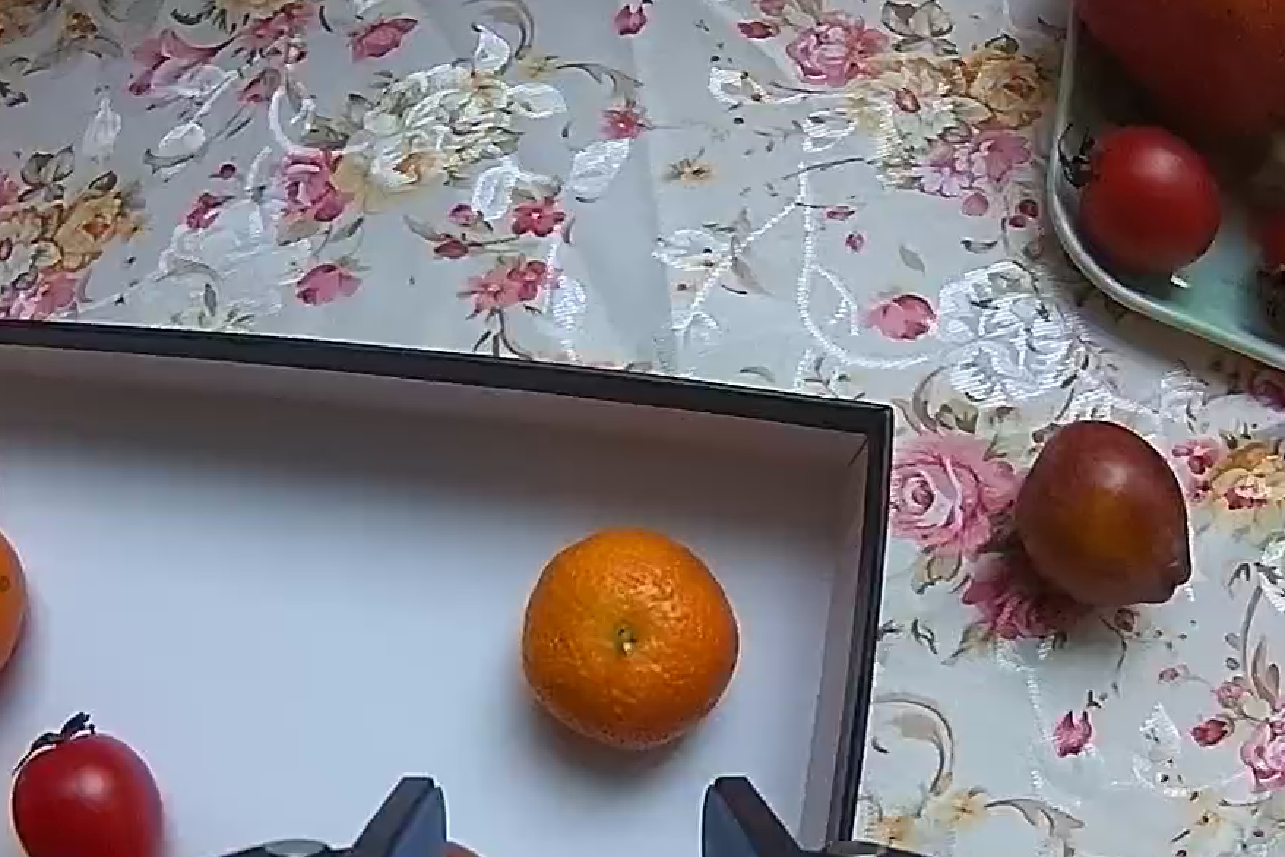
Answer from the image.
1. More than 80 mm wide: is that true of the small orange mandarin at column 626, row 623? True or false?
False
2. Work out which of the box and the small orange mandarin at column 626, row 623 is closer to the camera. Answer in a sentence.
Comparing how far the box and the small orange mandarin at column 626, row 623 are from the camera, the nearer is the small orange mandarin.
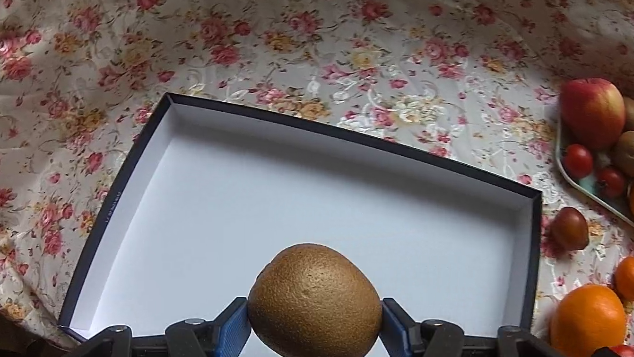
3. More than 20 mm wide: is that true of the brown kiwi at column 315, row 308? True or false?
True
4. Work out which of the red cherry tomato at column 577, row 158 and the brown kiwi at column 315, row 308 is closer to the camera. Answer in a sentence.
Comparing how far the red cherry tomato at column 577, row 158 and the brown kiwi at column 315, row 308 are from the camera, the nearer is the brown kiwi.
